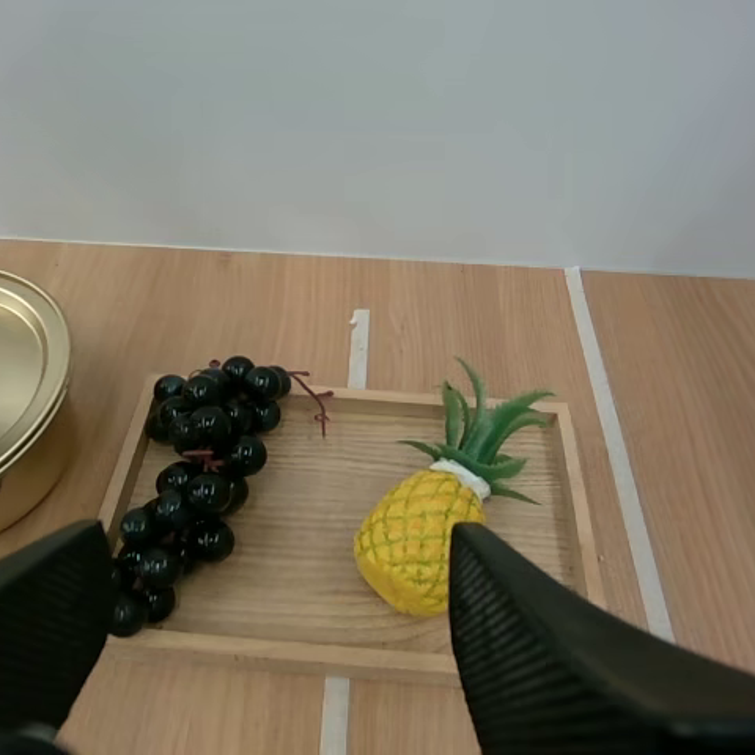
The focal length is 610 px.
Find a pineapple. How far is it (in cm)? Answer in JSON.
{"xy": [401, 541], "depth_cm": 27.2}
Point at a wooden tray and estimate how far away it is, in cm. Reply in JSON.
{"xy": [287, 604], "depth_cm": 31.1}
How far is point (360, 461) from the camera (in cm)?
36.3
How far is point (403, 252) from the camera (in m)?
0.484
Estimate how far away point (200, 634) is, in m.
0.287
